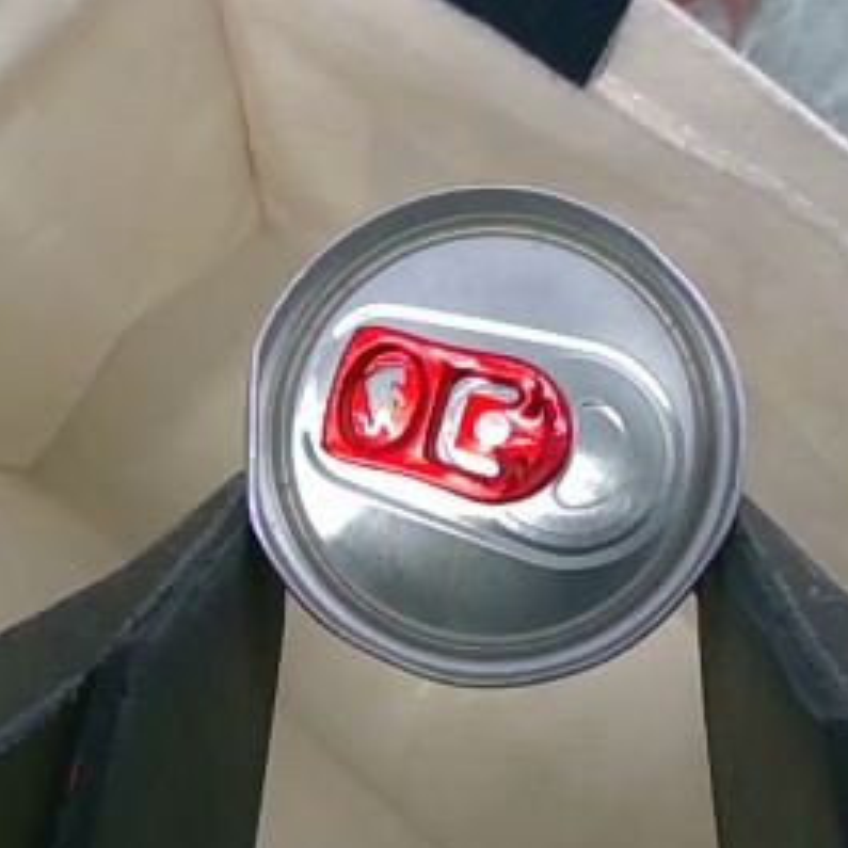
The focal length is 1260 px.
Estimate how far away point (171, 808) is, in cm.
9.3
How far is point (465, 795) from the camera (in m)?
0.415
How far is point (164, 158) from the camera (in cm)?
33.2
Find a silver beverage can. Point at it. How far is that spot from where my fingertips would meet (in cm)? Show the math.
Where the fingertips would meet: at (502, 512), depth ≈ 14.9 cm
Silver beverage can: at (497, 388), depth ≈ 13.0 cm
Ahead = object depth - fingertip depth = 13.0 - 14.9 = -1.9 cm
Right of the fingertips ≈ 0.0 cm
Down from the fingertips ≈ -1.5 cm
Distance = √(ahead² + right² + down²) = √((-1.9)² + 0.0² + (-1.5)²) = 2.4 cm
